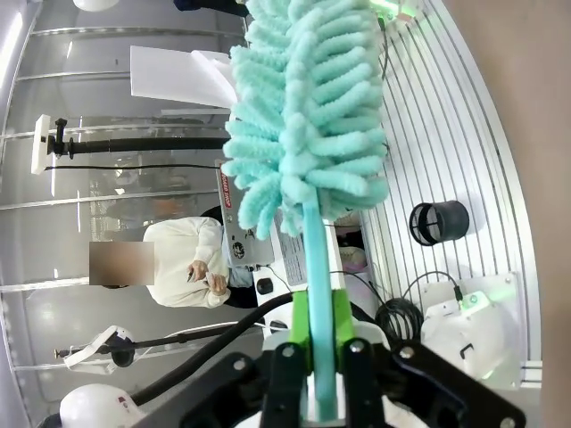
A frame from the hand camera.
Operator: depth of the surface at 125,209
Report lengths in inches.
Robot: 95.3 in
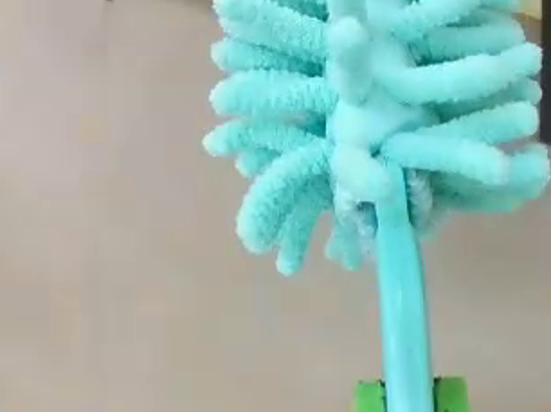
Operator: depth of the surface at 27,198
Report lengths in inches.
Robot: 21.0 in
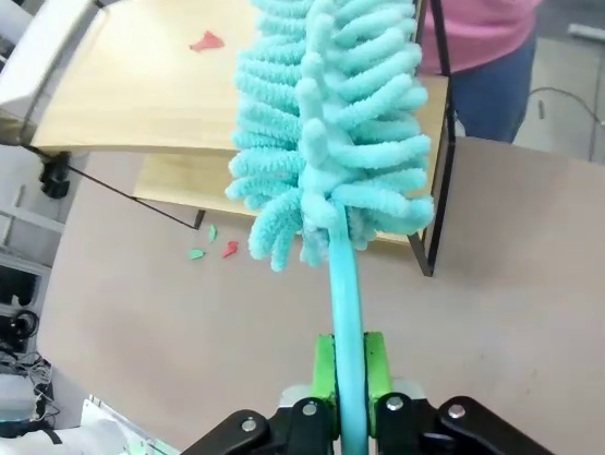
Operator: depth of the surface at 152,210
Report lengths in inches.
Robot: 27.5 in
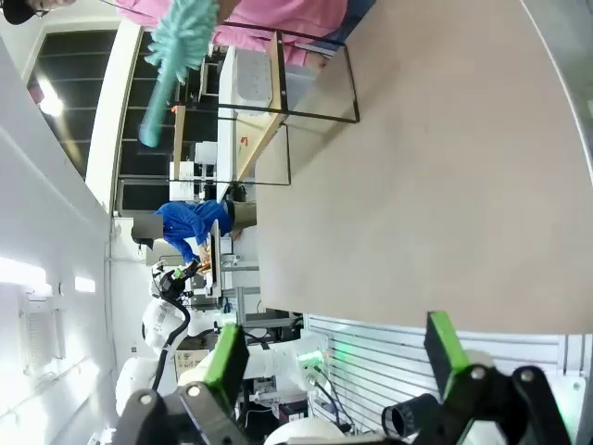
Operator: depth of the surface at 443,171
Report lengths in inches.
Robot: 17.0 in
